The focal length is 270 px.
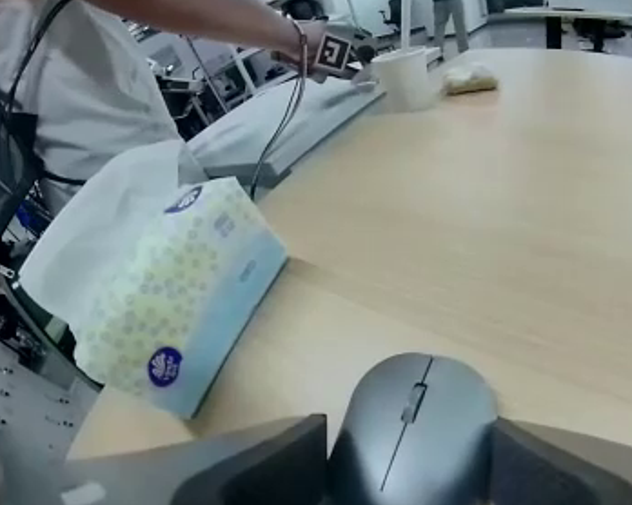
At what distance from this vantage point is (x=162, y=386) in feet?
0.476

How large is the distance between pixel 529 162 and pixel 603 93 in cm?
22.2

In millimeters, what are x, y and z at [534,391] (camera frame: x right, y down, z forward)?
(87, 58, 80)

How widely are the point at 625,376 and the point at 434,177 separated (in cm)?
19.5

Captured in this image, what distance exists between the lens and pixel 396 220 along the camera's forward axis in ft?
0.639

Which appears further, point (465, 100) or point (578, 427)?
point (465, 100)

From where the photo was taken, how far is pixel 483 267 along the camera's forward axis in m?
0.133

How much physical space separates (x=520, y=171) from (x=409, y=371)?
18.4 centimetres

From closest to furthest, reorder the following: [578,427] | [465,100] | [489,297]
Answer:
[578,427]
[489,297]
[465,100]

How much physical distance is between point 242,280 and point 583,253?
8.24 inches

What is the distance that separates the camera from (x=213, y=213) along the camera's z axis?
16.6cm

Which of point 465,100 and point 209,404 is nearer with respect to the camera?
point 209,404

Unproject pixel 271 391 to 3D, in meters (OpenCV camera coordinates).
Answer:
(-0.028, 0.077, 0.148)

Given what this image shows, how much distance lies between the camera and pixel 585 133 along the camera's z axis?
165mm

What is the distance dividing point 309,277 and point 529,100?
0.324 m

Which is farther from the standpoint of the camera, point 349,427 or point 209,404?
point 209,404

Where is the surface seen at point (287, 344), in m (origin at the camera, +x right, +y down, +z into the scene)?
(-0.019, 0.055, 0.166)

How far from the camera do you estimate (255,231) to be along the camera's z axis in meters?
0.188

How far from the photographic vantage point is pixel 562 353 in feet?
0.269

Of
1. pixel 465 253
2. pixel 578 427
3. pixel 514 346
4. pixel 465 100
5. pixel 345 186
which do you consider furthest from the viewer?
pixel 465 100

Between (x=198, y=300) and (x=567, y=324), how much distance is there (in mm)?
197

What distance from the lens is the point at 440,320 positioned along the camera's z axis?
0.126 meters

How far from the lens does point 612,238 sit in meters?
0.098
